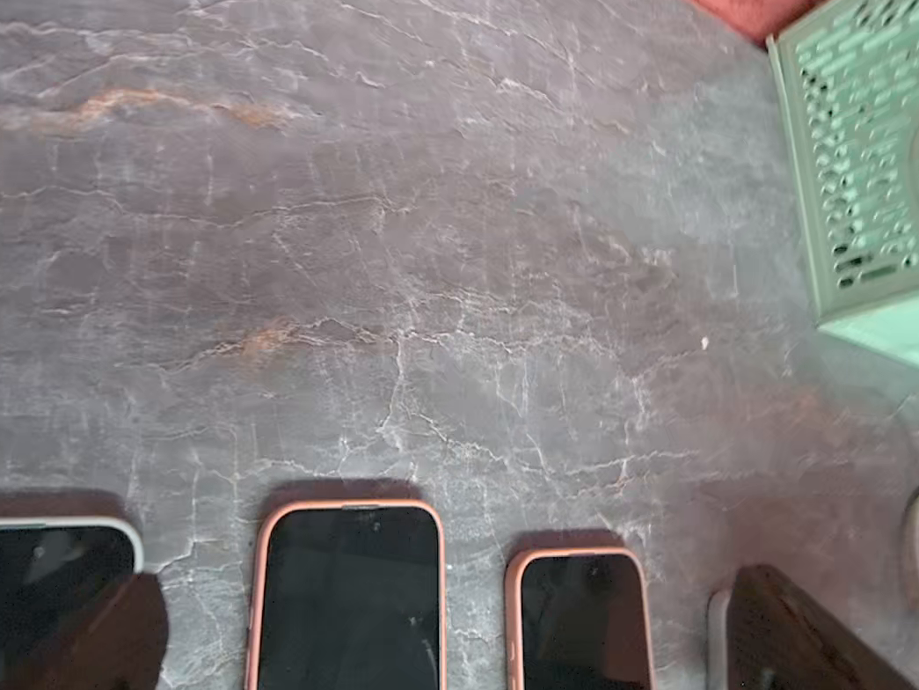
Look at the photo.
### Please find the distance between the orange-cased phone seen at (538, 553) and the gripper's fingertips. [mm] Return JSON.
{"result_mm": 189}

